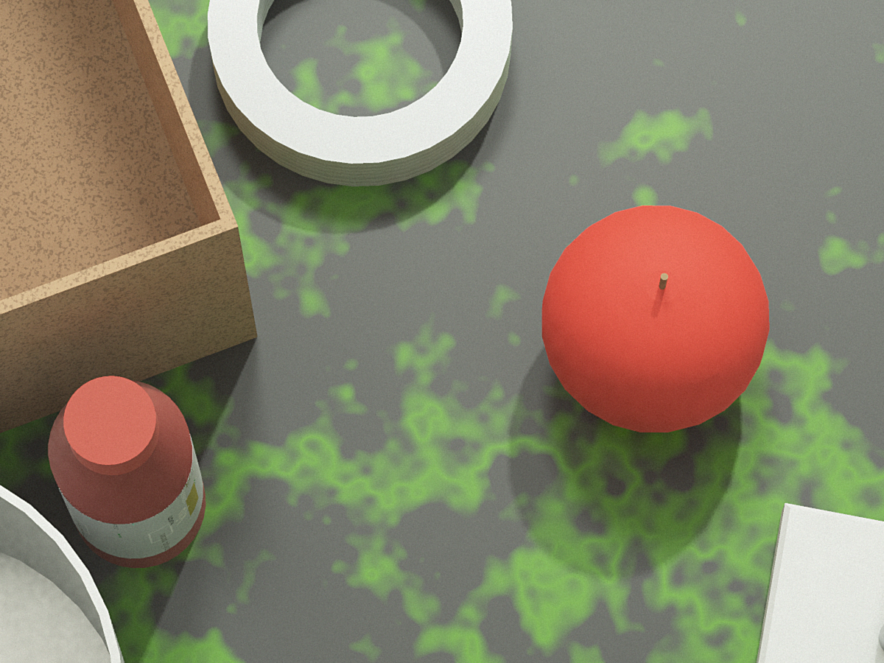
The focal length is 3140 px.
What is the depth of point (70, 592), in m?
1.09
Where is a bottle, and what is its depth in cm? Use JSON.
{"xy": [127, 471], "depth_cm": 102.7}
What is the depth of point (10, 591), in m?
1.11
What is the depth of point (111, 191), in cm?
115.5
